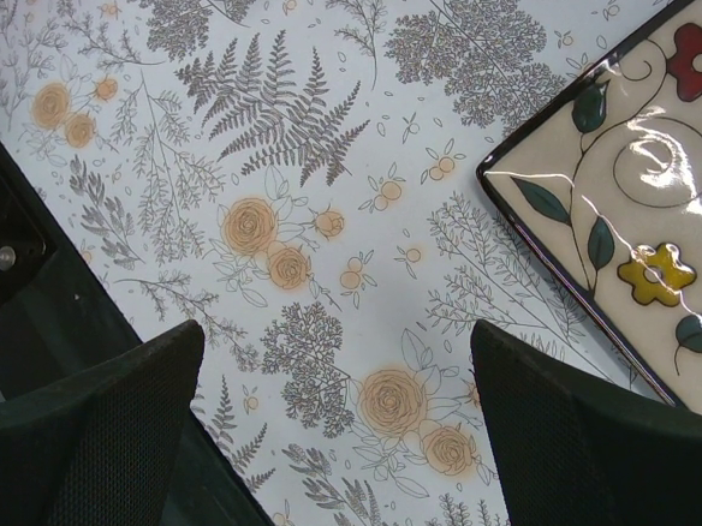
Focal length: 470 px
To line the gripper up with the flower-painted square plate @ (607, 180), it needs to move 14.3 centimeters right.
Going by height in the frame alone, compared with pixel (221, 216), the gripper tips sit lower.
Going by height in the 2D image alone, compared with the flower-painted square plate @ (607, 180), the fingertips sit lower.
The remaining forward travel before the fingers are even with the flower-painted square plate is 11.5 centimeters.
